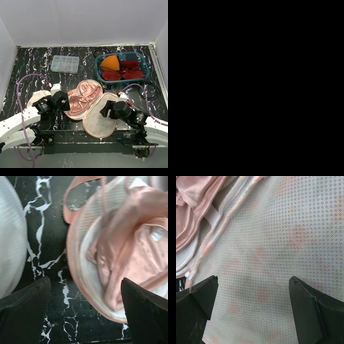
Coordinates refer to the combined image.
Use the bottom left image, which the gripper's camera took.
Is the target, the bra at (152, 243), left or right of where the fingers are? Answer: Right.
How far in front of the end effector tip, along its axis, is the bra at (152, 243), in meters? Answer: Approx. 0.068 m.
